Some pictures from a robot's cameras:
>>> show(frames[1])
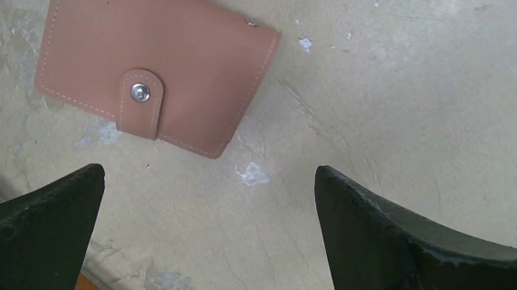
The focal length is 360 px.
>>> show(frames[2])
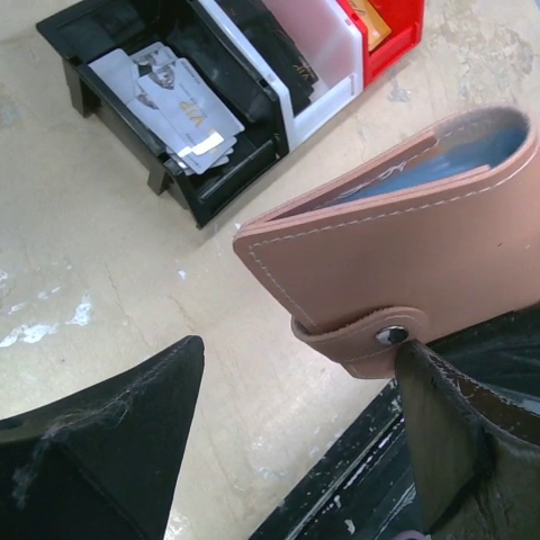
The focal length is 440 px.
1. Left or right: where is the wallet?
right
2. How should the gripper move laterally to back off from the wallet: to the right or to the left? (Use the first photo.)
right
